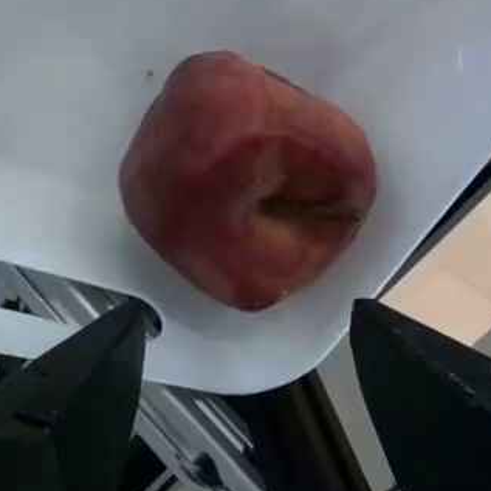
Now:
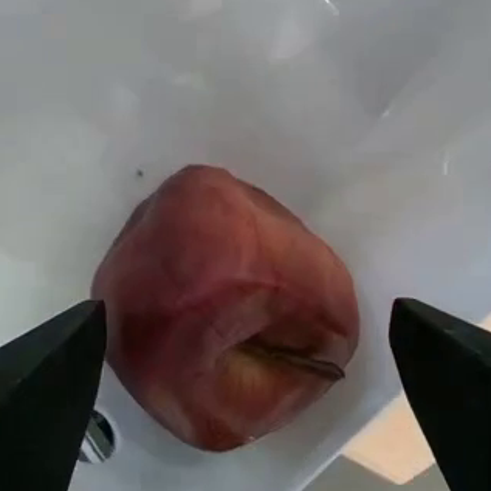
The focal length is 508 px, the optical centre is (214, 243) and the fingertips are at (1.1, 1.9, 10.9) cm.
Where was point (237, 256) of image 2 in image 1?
[248, 114]
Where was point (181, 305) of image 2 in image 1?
[201, 167]
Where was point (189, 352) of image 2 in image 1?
[215, 213]
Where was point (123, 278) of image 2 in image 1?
[145, 159]
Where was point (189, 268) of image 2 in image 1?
[205, 135]
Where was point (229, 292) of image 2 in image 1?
[244, 148]
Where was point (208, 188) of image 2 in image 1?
[214, 62]
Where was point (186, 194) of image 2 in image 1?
[194, 71]
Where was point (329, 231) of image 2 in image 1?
[344, 104]
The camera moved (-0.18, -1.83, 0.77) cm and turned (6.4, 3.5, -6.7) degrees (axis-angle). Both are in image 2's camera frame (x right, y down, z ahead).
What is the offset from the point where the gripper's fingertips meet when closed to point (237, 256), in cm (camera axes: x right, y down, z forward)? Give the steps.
Match in image 1: (248, 114)
Lens distortion: small
Corrected for the turn = (248, 114) rotated by (-6.4, -3.5, 6.7) degrees = (228, 176)
Disparity in y = 176 − 256 = -80 px
Pixels from centre = 176 − 243 = -67 px
Depth = (focal length × move down − pixels from centre × move ahead) ÷ disparity = (508 × (-1.83) − (-67) × 0.77) ÷ (-80) = (-929.64 − (-51.59)) ÷ (-80) = -878.05 ÷ (-80) = 11.0 cm
Right of the camera = (x − centre x) × depth ÷ focal length = (237 − 214) × 11.0 ÷ 508 = 0.5 cm
Down from the camera = (y − centre y) × depth ÷ focal length = (256 − 243) × 11.0 ÷ 508 = 0.3 cm
From the fingertips = (right, down, depth) − fingertips = (0.5, 0.3, 11.0) − (1.1, 1.9, 10.9) = (-0.6, -1.6, 0.1) cm
Would closing now pinch that exact spot? maybe
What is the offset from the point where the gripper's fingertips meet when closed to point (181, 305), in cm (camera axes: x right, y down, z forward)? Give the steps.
Match in image 1: (201, 167)
Lens distortion: small
Corrected for the turn = (201, 167) rotated by (-6.4, -3.5, 6.7) degrees = (176, 221)
Disparity in y = 221 − 305 = -84 px
Pixels from centre = 221 − 243 = -22 px
Depth = (focal length × move down − pixels from centre × move ahead) ÷ disparity = (508 × (-1.83) − (-22) × 0.77) ÷ (-84) = (-929.64 − (-16.94)) ÷ (-84) = -912.7 ÷ (-84) = 10.9 cm
Right of the camera = (x − centre x) × depth ÷ focal length = (181 − 214) × 10.9 ÷ 508 = -0.7 cm
Down from the camera = (y − centre y) × depth ÷ focal length = (305 − 243) × 10.9 ÷ 508 = 1.3 cm
From the fingertips = (right, down, depth) − fingertips = (-0.7, 1.3, 10.9) − (1.1, 1.9, 10.9) = (-1.8, -0.6, 0.0) cm
Would closing now pinch that exact spot? yes
